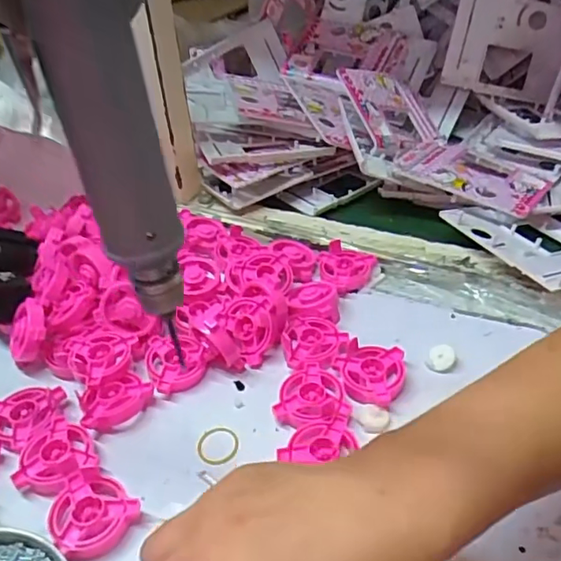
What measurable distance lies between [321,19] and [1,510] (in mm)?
696

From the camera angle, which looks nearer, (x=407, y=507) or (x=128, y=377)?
(x=407, y=507)

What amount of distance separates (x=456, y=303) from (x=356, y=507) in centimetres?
30.9

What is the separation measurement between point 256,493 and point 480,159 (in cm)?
51.0

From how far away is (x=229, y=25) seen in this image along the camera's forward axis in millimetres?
997

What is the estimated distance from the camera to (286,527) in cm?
21.5

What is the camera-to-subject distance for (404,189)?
58.3 centimetres

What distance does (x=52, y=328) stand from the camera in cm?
47.2

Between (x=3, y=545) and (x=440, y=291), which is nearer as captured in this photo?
(x=3, y=545)

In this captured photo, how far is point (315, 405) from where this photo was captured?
0.396m

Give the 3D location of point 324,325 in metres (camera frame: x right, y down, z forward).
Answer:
(0.037, 0.038, 0.459)

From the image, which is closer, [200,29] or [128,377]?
[128,377]

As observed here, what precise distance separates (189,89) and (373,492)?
608 millimetres

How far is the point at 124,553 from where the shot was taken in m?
0.334

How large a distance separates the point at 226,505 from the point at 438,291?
13.09 inches

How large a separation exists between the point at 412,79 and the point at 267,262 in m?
0.383

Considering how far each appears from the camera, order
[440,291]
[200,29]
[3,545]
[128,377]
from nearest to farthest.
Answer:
[3,545] → [128,377] → [440,291] → [200,29]

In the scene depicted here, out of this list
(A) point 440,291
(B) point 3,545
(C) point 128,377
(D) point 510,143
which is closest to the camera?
(B) point 3,545

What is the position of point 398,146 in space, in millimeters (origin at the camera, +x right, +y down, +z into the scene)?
(129, -146, 601)

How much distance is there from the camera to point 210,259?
54.0cm

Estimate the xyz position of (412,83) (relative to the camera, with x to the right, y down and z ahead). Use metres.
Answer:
(0.175, -0.260, 0.728)

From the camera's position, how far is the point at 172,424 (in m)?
0.410

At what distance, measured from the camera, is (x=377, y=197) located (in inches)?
25.17
